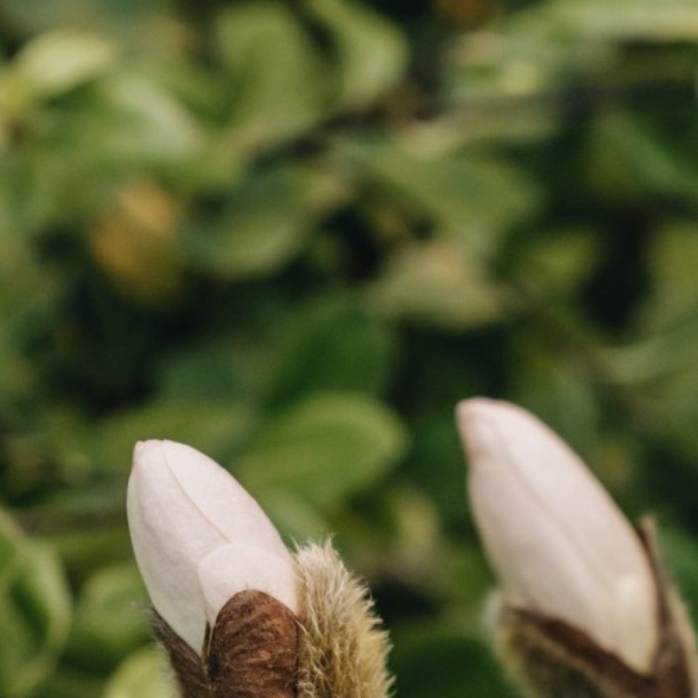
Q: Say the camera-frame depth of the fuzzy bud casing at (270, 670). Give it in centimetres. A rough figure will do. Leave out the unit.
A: 23
